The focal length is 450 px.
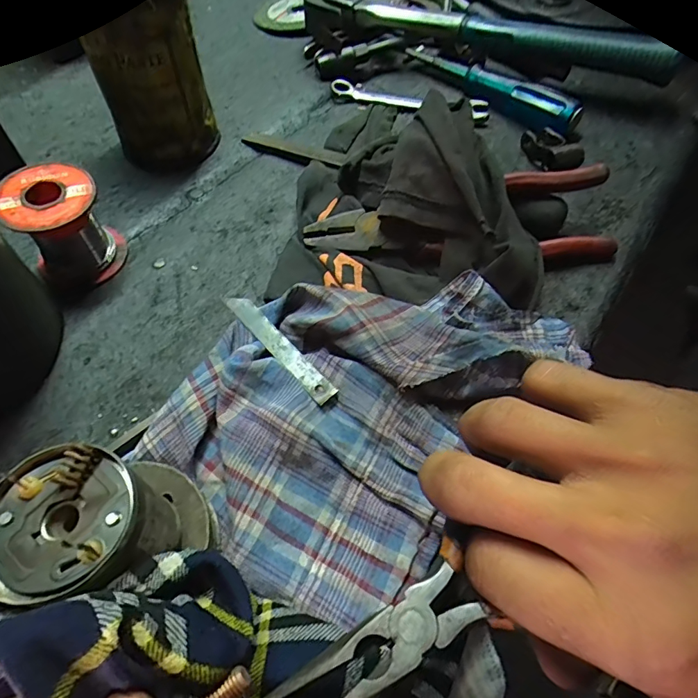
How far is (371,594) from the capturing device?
19.4cm

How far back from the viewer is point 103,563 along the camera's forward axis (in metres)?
0.145

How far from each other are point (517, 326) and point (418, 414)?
0.249ft

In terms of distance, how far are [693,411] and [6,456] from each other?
11.83 inches

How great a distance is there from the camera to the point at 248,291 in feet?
0.963

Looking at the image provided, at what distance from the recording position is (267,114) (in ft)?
1.305

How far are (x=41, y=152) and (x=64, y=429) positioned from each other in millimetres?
254

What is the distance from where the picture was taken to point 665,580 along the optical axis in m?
0.116

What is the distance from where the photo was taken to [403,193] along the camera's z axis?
28.0cm

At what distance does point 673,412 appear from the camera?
0.139 meters

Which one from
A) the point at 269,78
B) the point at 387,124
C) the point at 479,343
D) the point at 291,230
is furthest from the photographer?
the point at 269,78

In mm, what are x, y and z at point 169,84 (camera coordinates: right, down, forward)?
(-121, -178, 305)

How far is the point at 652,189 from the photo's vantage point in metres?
0.341

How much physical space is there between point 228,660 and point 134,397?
165 mm

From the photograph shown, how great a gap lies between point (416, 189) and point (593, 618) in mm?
238

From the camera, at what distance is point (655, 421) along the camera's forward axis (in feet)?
0.447

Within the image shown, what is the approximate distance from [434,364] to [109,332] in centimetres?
19.2

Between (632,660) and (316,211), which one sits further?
(316,211)

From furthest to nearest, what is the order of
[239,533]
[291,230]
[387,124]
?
[387,124] → [291,230] → [239,533]

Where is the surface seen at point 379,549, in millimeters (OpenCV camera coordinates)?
(14, 91, 206)

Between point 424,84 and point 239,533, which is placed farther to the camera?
point 424,84

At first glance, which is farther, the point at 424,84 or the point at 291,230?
the point at 424,84

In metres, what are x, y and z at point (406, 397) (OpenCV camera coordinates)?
(0.032, 0.027, 0.248)
